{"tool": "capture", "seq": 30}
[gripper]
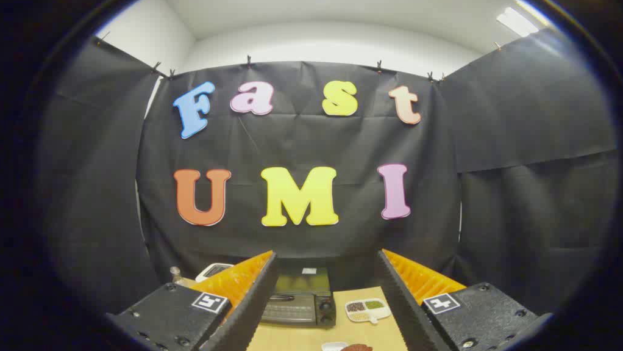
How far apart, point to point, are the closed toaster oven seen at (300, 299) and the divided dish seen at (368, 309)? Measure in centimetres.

~31.3 cm

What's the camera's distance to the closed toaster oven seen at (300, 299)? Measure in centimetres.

It's about 43.8 cm away.

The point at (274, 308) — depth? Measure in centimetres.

It's roughly 53.9 cm from the lens.

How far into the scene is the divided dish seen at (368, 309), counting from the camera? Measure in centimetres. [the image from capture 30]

About 53.5 cm.

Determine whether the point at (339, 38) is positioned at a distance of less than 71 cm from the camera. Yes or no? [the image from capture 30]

No.

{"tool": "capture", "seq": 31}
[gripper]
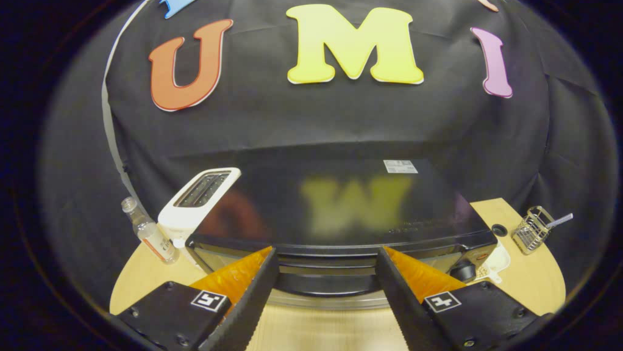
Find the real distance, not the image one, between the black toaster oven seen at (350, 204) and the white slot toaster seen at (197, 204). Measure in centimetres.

Close to 25.1 cm.

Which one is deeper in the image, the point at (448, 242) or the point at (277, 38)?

The point at (277, 38) sits farther back.

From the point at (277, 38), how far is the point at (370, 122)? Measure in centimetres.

It comes to 34.7 cm.

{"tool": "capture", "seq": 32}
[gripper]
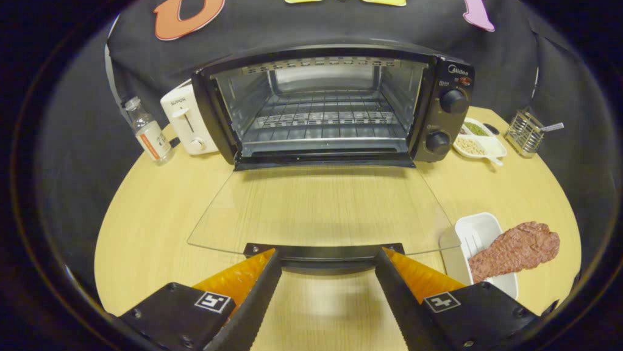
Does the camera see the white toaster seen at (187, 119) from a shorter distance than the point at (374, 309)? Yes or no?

No.

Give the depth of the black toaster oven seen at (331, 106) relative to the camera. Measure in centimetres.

It's 36.1 cm away.

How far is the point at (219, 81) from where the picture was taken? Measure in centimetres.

I'd say 20.1 cm.

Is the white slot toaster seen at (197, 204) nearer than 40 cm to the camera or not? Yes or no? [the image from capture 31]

Yes.

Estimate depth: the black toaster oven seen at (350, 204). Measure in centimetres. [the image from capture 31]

Roughly 20.7 cm from the viewpoint.

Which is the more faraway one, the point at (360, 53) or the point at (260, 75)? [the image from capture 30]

The point at (360, 53), it's more distant.

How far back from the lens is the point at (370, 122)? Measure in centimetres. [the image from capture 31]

About 44.7 cm.

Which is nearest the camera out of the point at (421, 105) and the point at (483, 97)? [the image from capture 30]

That's the point at (483, 97).

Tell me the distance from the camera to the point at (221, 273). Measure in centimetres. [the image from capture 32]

It's 9.9 cm away.

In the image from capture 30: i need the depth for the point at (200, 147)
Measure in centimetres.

86.4 cm or so.

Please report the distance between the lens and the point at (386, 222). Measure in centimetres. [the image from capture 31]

It's 17.5 cm away.

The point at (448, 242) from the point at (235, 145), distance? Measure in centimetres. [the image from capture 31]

Roughly 50.0 cm in a straight line.

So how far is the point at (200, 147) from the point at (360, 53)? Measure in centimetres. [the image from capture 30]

I'd say 129.1 cm.

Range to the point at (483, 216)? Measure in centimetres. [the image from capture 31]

The point at (483, 216) sits about 36.7 cm away.

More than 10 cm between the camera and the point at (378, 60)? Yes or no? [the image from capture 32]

Yes.

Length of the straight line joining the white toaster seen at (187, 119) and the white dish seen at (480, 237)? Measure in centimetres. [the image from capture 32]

Looks like 50.1 cm.

